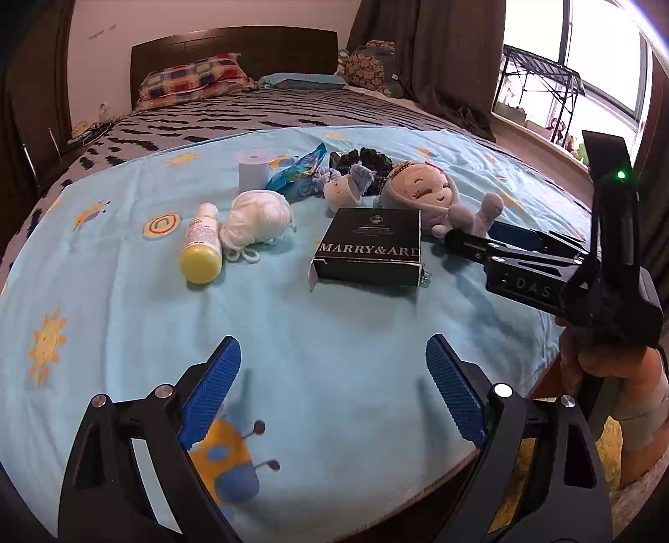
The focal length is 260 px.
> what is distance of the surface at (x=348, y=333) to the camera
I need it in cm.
Around 15.2 cm
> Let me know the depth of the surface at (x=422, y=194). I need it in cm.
Around 21.4 cm
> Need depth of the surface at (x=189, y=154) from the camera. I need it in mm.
Around 367 mm
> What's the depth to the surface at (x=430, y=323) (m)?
Around 0.161 m
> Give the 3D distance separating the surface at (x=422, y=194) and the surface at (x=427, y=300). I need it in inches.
Around 3.8 in
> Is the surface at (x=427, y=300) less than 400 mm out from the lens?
Yes
